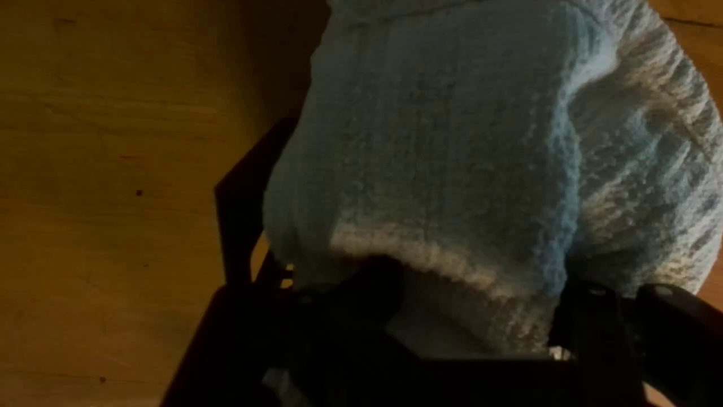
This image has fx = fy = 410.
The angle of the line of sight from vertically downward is 24 deg.
